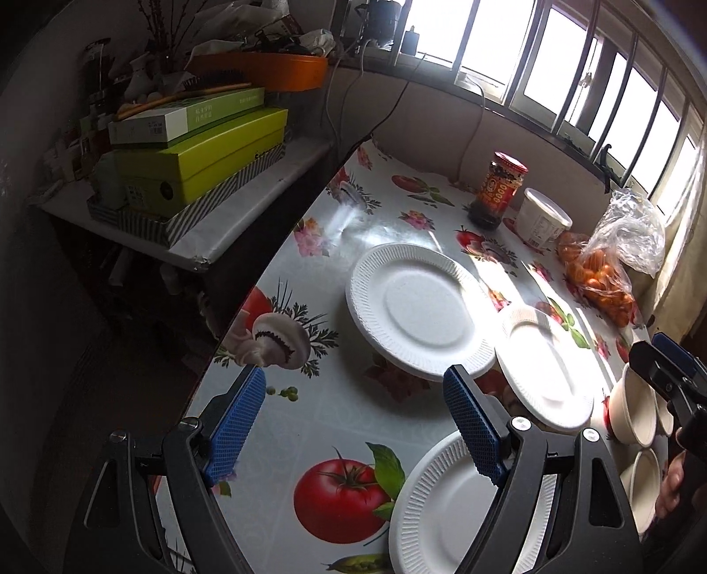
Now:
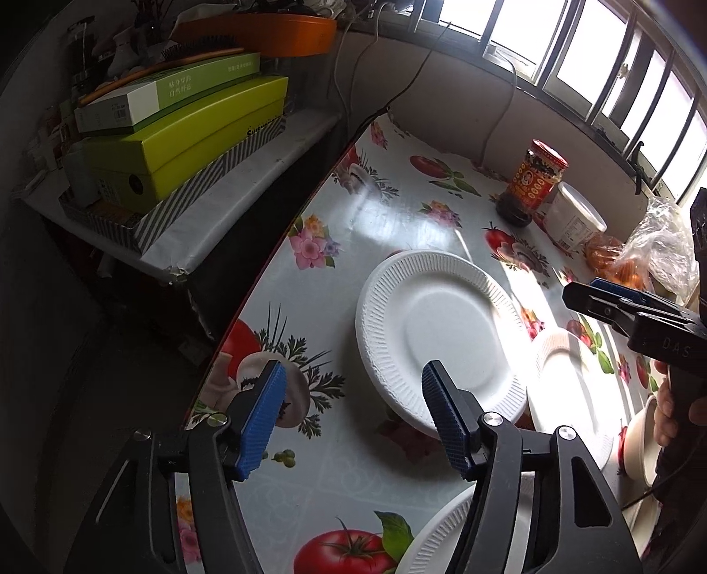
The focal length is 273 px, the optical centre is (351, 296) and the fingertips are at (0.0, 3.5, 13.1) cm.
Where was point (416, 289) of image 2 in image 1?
[394, 271]
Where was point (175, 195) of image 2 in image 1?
[199, 201]
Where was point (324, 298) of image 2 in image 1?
[321, 277]
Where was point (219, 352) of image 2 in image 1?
[239, 311]
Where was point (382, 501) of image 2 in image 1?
[373, 433]
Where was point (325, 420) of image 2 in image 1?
[323, 363]
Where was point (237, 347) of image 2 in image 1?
[253, 307]
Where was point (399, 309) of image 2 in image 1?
[380, 284]
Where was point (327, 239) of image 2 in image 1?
[323, 237]
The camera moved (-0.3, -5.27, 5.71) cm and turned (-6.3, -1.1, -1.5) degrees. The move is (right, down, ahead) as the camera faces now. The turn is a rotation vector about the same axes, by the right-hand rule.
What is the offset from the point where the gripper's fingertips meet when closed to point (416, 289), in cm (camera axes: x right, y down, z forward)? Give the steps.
In image 1: (394, 271)
Lens distortion: small
Without the rotation = (394, 271) rotated by (6.3, 1.1, 1.5) degrees = (401, 241)
Parallax in y = 241 - 289 = -48 px
Pixels from centre = 241 - 296 = -55 px
Depth = (focal length * move down - pixels from centre * move ahead) / parallax = (273 * (-5.27) - (-55) * 5.71) / (-48) = (-1438.71 - (-314.05)) / (-48) = -1124.66 / (-48) = 23.4 cm
Right of the camera = (x - centre x) * depth / focal length = (416 - 351) * 23.4 / 273 = 5.6 cm
Down from the camera = (y - centre y) * depth / focal length = (289 - 296) * 23.4 / 273 = -0.6 cm
Offset = (right, down, depth) - fingertips = (5.6, -0.6, 23.4) - (0.0, 3.5, 13.1) = (5.6, -4.1, 10.3) cm
Between the fingers? no
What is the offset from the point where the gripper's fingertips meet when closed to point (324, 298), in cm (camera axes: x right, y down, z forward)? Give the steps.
In image 1: (321, 277)
Lens distortion: small
Without the rotation = (321, 277) rotated by (6.3, 1.1, 1.5) degrees = (327, 246)
Parallax in y = 246 - 298 = -52 px
Pixels from centre = 246 - 296 = -50 px
Depth = (focal length * move down - pixels from centre * move ahead) / parallax = (273 * (-5.27) - (-50) * 5.71) / (-52) = (-1438.71 - (-285.5)) / (-52) = -1153.21 / (-52) = 22.2 cm
Right of the camera = (x - centre x) * depth / focal length = (324 - 351) * 22.2 / 273 = -2.2 cm
Down from the camera = (y - centre y) * depth / focal length = (298 - 296) * 22.2 / 273 = 0.2 cm
Offset = (right, down, depth) - fingertips = (-2.2, 0.2, 22.2) - (0.0, 3.5, 13.1) = (-2.2, -3.3, 9.1) cm
Between the fingers? no
